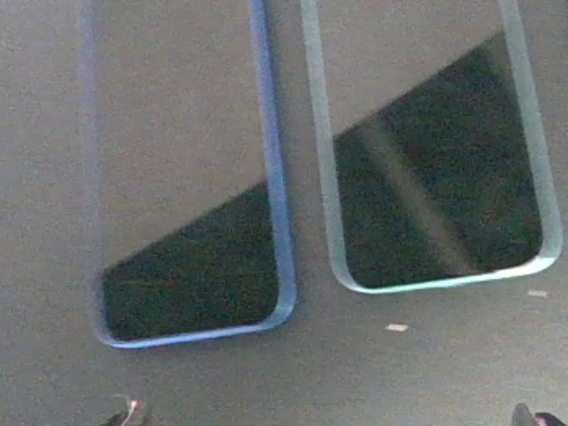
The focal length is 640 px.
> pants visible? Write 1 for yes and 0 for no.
0
> Give a pixel on the pale-green-rimmed phone, and its distance along the optical axis in m.
(x=425, y=92), 0.22 m
> What distance is there between point (x=168, y=358) and point (x=248, y=75), in m? A rough figure will do.
0.11 m
> Do you see a blue-rimmed phone anywhere? Write 1 for yes and 0 for no.
1
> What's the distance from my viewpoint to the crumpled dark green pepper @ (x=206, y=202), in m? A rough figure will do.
I can't spot any crumpled dark green pepper.
